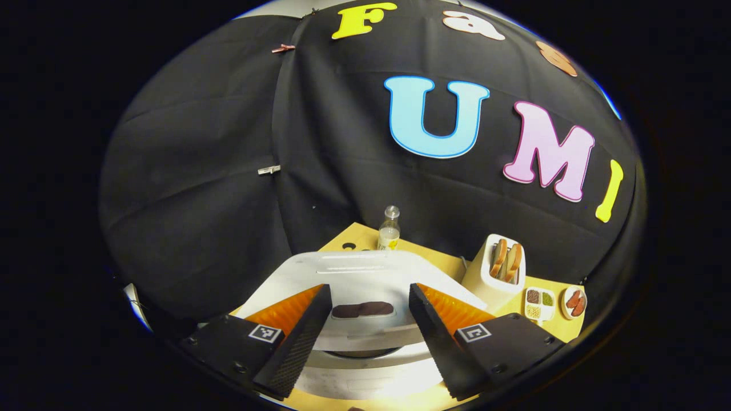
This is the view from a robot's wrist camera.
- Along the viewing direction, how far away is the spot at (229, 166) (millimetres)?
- approx. 544 mm
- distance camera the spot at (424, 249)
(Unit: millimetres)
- approx. 609 mm
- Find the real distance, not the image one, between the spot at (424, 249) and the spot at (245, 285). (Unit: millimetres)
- approx. 902 mm
